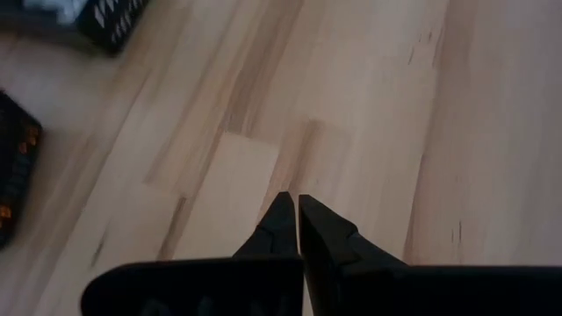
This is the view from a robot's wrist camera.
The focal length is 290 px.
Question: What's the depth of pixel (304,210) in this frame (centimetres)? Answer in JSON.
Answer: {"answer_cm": 9.0}

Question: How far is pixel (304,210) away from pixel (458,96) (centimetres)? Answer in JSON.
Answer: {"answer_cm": 17.2}

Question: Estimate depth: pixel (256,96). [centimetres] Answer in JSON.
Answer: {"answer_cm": 20.2}

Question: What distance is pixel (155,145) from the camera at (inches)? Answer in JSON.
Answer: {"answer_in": 7.6}

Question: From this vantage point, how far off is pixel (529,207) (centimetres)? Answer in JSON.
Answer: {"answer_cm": 17.7}

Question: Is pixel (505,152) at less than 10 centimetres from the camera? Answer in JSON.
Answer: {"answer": false}

